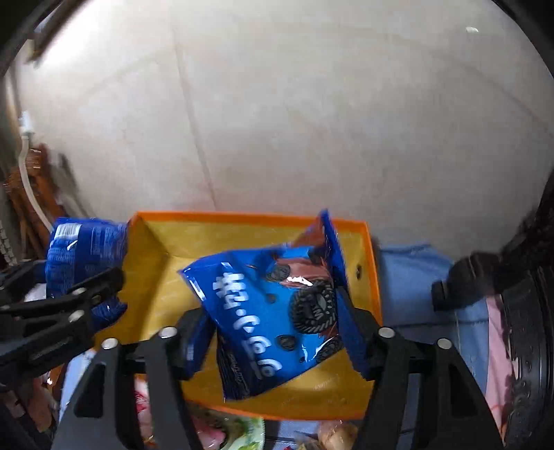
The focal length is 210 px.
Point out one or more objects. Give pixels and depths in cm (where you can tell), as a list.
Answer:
- green packet (242,433)
- blue cookie packet (277,312): 10.2 cm

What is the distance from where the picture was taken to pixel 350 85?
0.160m

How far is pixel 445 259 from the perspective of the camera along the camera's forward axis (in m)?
0.289

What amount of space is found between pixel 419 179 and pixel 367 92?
0.126 meters

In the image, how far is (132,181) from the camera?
32.0 centimetres

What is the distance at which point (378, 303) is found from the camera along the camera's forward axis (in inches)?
6.89

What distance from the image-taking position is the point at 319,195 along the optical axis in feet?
0.901

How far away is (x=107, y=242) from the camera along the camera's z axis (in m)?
0.136

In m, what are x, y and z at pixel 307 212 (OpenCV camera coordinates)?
(0.042, -0.034, 0.302)

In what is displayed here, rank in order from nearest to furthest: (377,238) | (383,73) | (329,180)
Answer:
(383,73)
(329,180)
(377,238)

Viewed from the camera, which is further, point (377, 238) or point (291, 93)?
point (377, 238)

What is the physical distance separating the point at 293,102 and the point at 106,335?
0.372 m

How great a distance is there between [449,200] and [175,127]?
384 millimetres

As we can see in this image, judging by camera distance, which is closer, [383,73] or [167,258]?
[383,73]

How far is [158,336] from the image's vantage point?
6.8 cm

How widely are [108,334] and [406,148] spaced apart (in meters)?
0.448

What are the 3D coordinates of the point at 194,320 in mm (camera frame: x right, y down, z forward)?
(-37, 37, 84)

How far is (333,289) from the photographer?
4.38 inches
